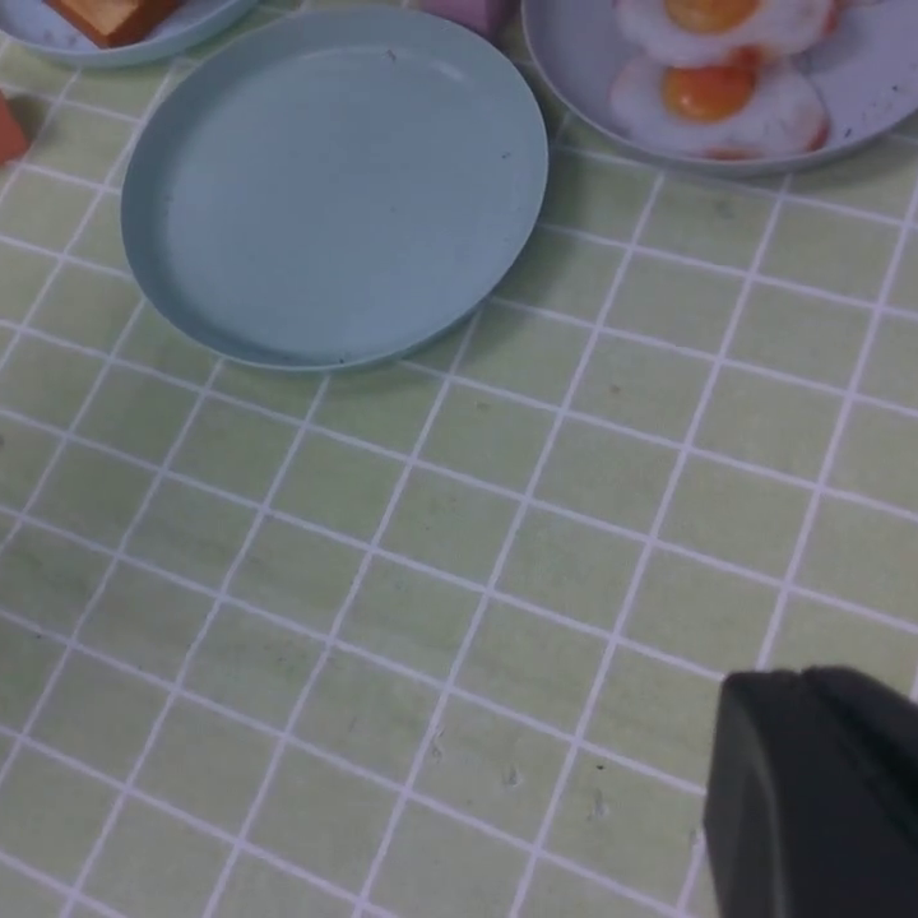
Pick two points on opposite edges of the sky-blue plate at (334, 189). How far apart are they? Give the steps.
Actual size ~ 18.8 cm
Edge pixels: (121, 210), (548, 168)
Size in pixels = sqrt((548 - 121)**2 + (210 - 168)**2) = 429 px
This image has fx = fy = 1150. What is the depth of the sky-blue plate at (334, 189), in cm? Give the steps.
Depth = focal length * actual size / size in pixels = 1150 * 18.8 / 429 = 50.4 cm
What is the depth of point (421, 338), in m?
0.46
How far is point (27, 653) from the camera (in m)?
0.46
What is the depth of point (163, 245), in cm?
52.2
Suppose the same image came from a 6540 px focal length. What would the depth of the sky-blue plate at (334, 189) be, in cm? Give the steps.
Depth = focal length * actual size / size in pixels = 6540 * 18.8 / 429 = 286.6 cm
